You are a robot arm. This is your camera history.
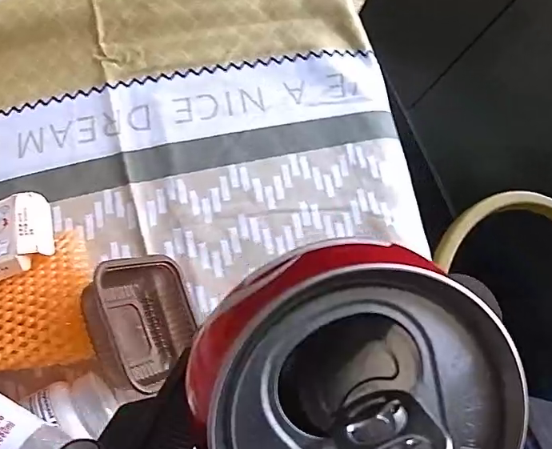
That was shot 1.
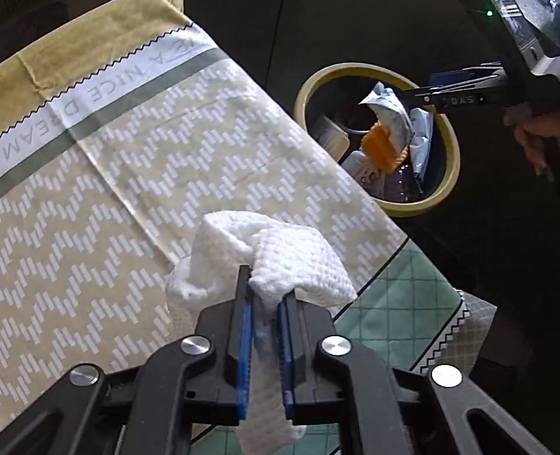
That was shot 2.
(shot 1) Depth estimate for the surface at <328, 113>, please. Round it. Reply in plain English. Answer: It's about 0.34 meters away.
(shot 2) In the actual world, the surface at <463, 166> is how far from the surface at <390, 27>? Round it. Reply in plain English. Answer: approx 0.38 meters
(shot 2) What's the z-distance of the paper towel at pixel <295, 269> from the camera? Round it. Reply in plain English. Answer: Around 0.11 meters.
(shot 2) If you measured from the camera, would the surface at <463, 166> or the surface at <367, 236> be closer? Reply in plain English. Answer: The surface at <367, 236>.
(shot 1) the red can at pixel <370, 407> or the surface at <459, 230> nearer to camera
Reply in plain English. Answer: Going with the red can at pixel <370, 407>.
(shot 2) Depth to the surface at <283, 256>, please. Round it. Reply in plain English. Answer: Roughly 0.11 meters from the viewpoint.
